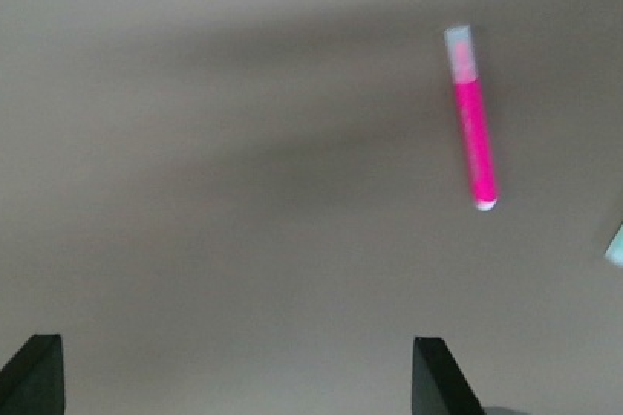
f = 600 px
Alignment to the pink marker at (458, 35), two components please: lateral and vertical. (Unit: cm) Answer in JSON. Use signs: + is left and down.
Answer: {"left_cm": -12.8, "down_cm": -10.1}
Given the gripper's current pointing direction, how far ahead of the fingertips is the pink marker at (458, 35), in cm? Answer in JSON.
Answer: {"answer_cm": 23.1}
